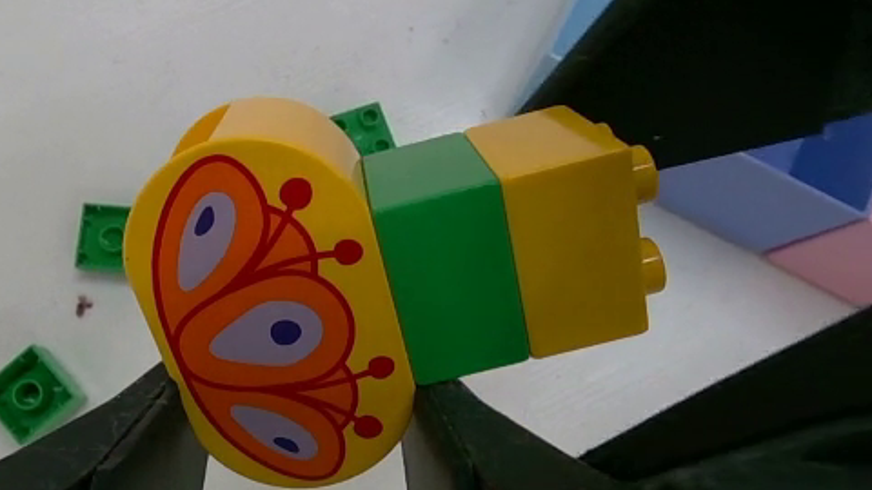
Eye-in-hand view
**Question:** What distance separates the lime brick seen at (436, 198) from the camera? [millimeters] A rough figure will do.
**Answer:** roughly 102 mm

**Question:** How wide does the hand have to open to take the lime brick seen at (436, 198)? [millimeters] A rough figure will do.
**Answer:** roughly 18 mm

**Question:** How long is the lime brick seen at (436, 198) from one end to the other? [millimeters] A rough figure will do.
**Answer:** roughly 39 mm

